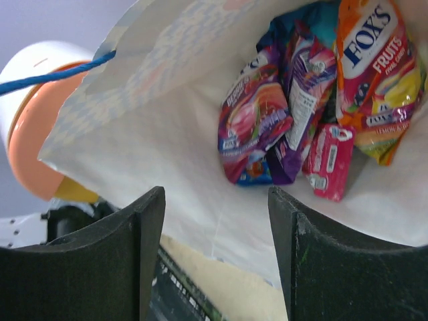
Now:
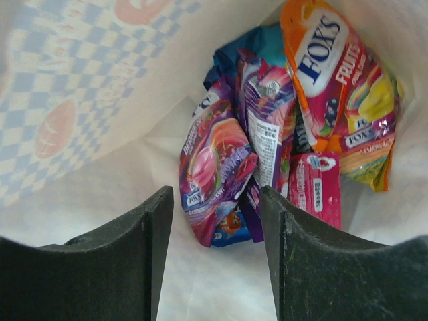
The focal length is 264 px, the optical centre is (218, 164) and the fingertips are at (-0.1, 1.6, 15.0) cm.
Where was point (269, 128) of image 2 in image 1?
[308, 98]
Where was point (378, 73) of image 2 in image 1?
[411, 67]
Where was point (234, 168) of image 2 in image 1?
[271, 126]
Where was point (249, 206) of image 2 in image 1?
[275, 158]
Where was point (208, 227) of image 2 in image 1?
[238, 168]
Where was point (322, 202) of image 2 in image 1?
[334, 166]
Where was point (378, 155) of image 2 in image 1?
[390, 136]
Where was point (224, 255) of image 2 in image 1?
[245, 193]
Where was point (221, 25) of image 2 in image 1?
out of view
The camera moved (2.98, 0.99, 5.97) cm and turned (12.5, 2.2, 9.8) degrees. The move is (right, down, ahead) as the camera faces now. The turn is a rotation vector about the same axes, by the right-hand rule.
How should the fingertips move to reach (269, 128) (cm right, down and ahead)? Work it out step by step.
In image 1: (308, 98)
Lens distortion: small
Without the rotation = (308, 98) rotated by (-12.5, -2.2, -9.8) degrees = (287, 144)
Shift in x = 287 − 269 = 18 px
Pixels from centre = 287 − 218 = 69 px
Depth = (focal length × move right − pixels from centre × move ahead) ÷ shift = (264 × 2.98 − 69 × 5.97) ÷ 18 = (786.72 − 411.93) ÷ 18 = 374.79 ÷ 18 = 20.8 cm
Right of the camera = (x − centre x) × depth ÷ focal length = (269 − 218) × 20.8 ÷ 264 = 4.0 cm
Down from the camera = (y − centre y) × depth ÷ focal length = (128 − 164) × 20.8 ÷ 264 = -2.8 cm
From the fingertips = (right, down, depth) − fingertips = (4.0, -2.8, 20.8) − (-0.1, 1.6, 15.0) = (4.1, -4.4, 5.8) cm
Would the fingertips close on that exact spot? no
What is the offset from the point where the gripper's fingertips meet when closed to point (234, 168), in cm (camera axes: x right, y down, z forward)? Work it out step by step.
In image 1: (271, 126)
Lens distortion: small
Without the rotation = (271, 126) rotated by (-12.5, -2.2, -9.8) degrees = (258, 176)
Shift in x = 258 − 234 = 24 px
Pixels from centre = 258 − 218 = 40 px
Depth = (focal length × move right − pixels from centre × move ahead) ÷ shift = (264 × 2.98 − 40 × 5.97) ÷ 24 = (786.72 − 238.8) ÷ 24 = 547.92 ÷ 24 = 22.8 cm
Right of the camera = (x − centre x) × depth ÷ focal length = (234 − 218) × 22.8 ÷ 264 = 1.4 cm
Down from the camera = (y − centre y) × depth ÷ focal length = (168 − 164) × 22.8 ÷ 264 = 0.3 cm
From the fingertips = (right, down, depth) − fingertips = (1.4, 0.3, 22.8) − (-0.1, 1.6, 15.0) = (1.5, -1.3, 7.8) cm
Would the fingertips close on that exact spot? no
